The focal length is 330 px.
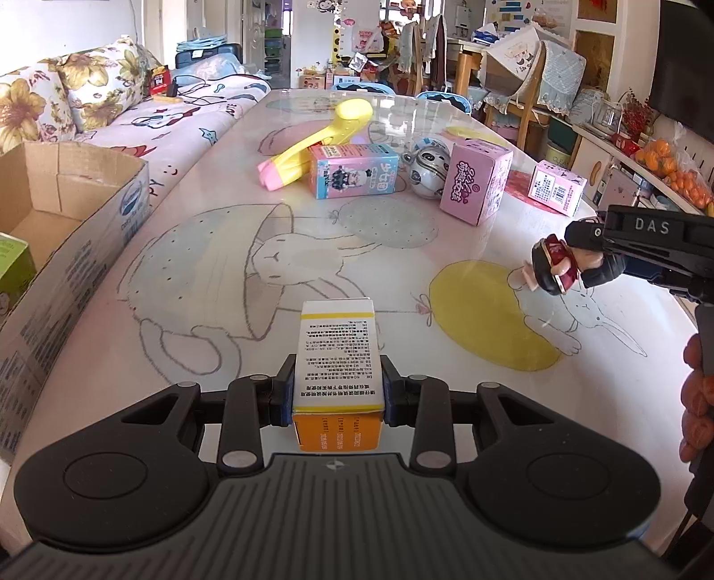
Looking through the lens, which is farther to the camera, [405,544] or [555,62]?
[555,62]

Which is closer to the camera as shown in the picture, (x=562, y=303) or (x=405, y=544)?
(x=405, y=544)

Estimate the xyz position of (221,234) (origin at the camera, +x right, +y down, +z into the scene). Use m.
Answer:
(-0.091, -0.038, 0.246)

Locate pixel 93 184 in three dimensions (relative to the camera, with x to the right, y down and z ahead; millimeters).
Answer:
(-251, -102, 261)

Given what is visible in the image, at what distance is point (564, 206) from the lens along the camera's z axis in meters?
0.31

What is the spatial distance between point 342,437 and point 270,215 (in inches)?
8.00

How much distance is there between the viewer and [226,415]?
0.07 meters

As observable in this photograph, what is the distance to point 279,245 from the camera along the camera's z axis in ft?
0.78

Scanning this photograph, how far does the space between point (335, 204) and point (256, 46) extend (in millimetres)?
4414

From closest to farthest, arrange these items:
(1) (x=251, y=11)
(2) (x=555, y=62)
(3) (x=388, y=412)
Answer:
1. (3) (x=388, y=412)
2. (2) (x=555, y=62)
3. (1) (x=251, y=11)

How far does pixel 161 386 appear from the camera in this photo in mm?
143

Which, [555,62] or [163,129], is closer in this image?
[163,129]

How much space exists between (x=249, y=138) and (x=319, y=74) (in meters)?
3.47

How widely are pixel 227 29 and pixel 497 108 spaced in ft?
9.79

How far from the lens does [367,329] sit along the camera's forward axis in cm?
12.7

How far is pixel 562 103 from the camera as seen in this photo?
4.285ft

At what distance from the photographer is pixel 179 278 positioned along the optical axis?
204 mm

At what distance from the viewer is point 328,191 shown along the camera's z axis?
0.946 ft

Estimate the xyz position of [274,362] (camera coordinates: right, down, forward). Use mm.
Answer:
(-32, 39, 160)

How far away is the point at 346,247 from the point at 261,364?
0.11 m

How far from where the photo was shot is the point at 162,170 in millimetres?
546

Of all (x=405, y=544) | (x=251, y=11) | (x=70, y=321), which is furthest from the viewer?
(x=251, y=11)

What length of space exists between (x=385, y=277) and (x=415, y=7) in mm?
4827
